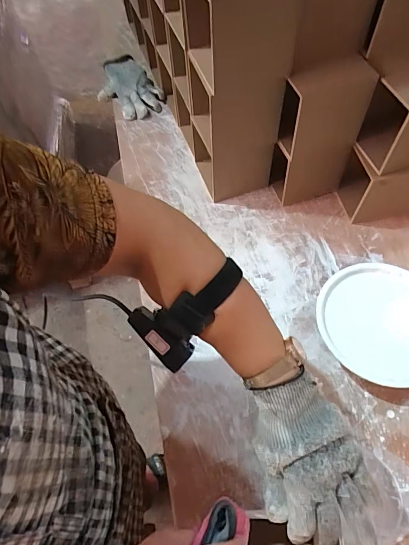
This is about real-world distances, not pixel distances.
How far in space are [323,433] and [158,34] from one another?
796 millimetres

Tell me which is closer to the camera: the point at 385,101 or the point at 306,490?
the point at 306,490

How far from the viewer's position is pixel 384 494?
0.437 m

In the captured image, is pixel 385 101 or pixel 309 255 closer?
pixel 385 101

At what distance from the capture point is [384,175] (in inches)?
21.47

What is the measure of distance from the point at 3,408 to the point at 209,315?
16.9 cm

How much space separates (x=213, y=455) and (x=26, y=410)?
32.4 centimetres

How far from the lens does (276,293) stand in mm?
584

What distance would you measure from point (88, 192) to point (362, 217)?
508 millimetres

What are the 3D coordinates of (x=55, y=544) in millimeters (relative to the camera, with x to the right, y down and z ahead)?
(-110, 200, 271)

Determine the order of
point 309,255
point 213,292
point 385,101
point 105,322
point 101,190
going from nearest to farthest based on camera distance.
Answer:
point 101,190
point 213,292
point 385,101
point 309,255
point 105,322

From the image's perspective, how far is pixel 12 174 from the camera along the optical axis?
0.227m

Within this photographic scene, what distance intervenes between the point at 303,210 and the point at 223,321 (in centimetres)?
41.5

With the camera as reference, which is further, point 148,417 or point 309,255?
point 148,417

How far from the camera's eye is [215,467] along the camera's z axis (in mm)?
466

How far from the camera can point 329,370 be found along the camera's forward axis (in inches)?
20.29

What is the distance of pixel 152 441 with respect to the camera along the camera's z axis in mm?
1181

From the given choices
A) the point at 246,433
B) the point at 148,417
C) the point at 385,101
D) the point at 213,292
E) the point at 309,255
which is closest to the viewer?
the point at 213,292

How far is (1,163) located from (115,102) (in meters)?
0.725

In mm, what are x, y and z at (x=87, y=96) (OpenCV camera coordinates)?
(-696, -1050, 2198)

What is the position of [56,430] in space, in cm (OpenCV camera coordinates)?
(-9.7, 10.3, 24.1)

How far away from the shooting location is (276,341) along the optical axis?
1.080 ft

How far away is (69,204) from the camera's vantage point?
0.252m
